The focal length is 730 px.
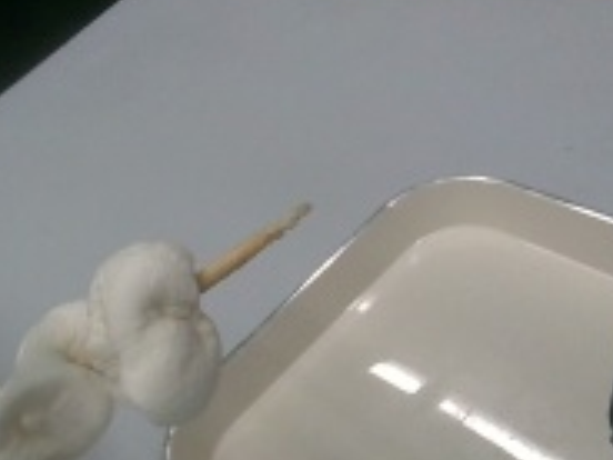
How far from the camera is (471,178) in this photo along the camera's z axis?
25.9 centimetres

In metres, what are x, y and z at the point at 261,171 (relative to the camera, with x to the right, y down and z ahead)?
(-0.021, -0.026, 0.328)

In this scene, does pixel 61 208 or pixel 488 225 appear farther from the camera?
pixel 61 208

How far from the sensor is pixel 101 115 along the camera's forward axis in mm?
407

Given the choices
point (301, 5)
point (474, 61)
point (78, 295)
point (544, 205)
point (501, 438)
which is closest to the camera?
point (501, 438)

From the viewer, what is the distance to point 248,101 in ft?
1.21

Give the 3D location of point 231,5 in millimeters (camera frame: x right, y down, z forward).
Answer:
(-47, -138, 445)

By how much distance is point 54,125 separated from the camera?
41.6 cm

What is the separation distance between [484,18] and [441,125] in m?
0.07

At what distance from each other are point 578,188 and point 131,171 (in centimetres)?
20.2

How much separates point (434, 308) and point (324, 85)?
0.15 metres

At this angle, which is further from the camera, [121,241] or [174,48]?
[174,48]

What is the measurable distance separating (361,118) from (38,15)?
581mm

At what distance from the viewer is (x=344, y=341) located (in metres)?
0.25

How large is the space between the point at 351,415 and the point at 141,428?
0.07 meters

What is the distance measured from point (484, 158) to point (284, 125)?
97 millimetres

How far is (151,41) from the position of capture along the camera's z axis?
448 mm

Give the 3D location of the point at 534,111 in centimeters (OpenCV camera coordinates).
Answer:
(8.7, -4.6, 30.3)

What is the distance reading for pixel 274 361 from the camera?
0.794 ft

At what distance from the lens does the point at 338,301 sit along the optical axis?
0.832 ft

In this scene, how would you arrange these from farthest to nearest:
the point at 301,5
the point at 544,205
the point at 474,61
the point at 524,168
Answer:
1. the point at 301,5
2. the point at 474,61
3. the point at 524,168
4. the point at 544,205

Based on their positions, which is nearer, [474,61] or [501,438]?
[501,438]

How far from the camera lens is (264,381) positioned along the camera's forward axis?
24.1cm
